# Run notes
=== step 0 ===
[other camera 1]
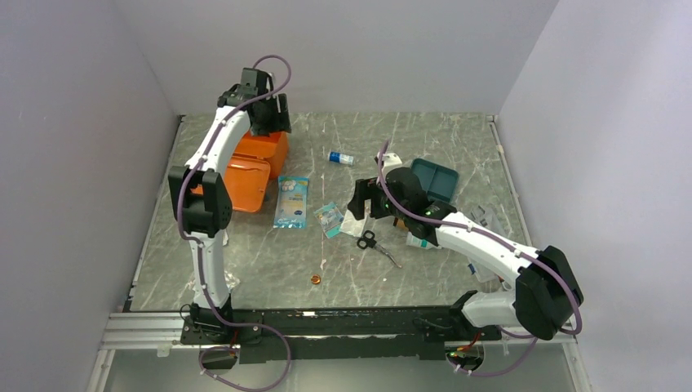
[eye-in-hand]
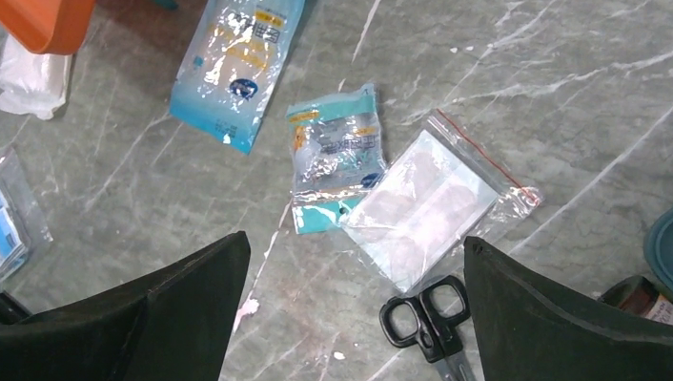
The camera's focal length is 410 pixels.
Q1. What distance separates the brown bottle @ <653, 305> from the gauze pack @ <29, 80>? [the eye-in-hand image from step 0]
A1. around 54 cm

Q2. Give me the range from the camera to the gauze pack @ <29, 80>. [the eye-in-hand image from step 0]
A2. around 43 cm

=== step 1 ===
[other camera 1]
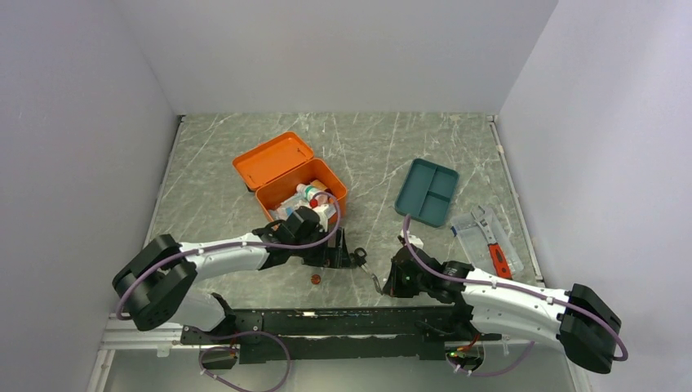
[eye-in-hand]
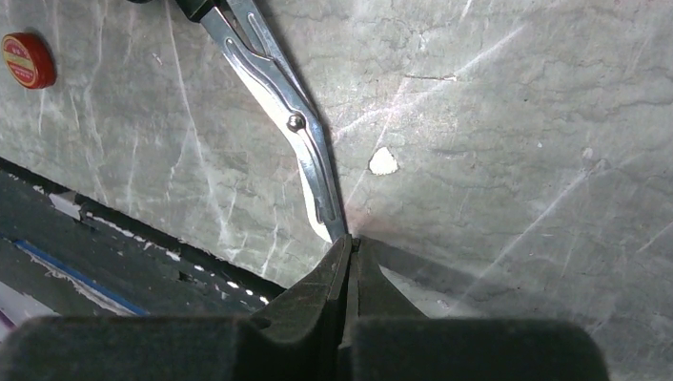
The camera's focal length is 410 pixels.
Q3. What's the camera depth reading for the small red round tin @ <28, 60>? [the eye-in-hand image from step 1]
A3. around 21 cm

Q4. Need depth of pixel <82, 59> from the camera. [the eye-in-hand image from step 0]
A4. around 43 cm

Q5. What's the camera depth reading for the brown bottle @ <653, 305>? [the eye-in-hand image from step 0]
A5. around 19 cm

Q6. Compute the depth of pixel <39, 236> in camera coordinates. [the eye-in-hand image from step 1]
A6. around 30 cm

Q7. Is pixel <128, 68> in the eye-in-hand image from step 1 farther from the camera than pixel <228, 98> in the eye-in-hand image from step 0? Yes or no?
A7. no

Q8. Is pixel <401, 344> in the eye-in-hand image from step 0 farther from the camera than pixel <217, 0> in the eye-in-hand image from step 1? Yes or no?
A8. yes

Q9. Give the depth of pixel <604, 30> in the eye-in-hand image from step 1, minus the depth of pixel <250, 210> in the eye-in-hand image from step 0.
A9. -24 cm

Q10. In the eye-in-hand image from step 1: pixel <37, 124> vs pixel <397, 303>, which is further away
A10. pixel <37, 124>

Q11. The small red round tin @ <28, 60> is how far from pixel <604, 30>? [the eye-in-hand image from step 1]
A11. around 24 cm

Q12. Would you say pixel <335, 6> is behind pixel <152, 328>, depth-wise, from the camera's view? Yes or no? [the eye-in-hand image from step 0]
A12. yes

